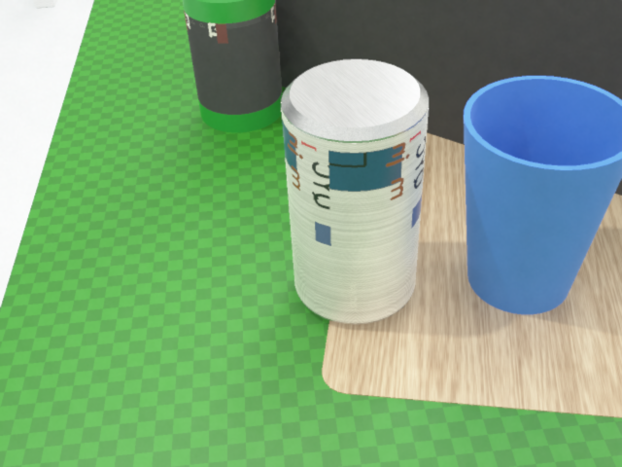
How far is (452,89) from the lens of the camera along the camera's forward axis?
1.595 ft

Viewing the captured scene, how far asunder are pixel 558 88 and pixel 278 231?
17.8 centimetres

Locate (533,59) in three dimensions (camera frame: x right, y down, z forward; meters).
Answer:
(0.132, -0.103, 0.441)

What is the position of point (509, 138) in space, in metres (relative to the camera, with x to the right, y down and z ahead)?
(0.103, -0.049, 0.387)

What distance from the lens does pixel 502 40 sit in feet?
1.46

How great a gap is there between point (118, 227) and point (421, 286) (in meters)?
0.19

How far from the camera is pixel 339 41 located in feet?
1.70

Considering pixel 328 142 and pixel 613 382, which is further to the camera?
pixel 613 382

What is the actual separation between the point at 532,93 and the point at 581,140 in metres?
0.04

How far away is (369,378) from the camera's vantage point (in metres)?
0.36

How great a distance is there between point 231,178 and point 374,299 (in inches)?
6.27

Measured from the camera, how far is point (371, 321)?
38.4 centimetres

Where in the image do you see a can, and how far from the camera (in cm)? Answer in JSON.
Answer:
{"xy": [355, 187], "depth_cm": 32.5}

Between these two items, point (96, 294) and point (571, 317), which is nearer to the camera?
point (571, 317)

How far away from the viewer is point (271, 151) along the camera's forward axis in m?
0.51

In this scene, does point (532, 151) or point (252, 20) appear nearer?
point (532, 151)

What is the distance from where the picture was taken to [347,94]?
1.080ft

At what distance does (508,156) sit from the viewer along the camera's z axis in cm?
32.2
